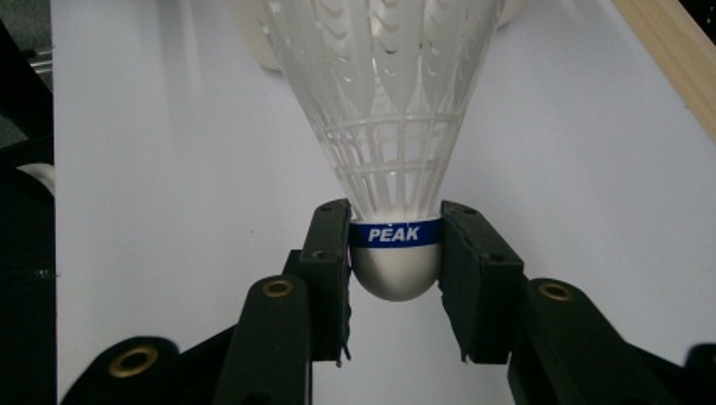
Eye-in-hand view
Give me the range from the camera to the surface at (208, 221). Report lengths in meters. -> 0.260 m.
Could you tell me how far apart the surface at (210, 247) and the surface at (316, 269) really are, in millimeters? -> 205 mm.
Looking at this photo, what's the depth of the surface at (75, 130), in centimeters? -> 28.6 cm.
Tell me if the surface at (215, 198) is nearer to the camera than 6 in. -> No.
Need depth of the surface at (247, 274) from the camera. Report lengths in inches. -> 9.7 in.
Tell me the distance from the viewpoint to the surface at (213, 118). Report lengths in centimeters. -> 29.2 cm.
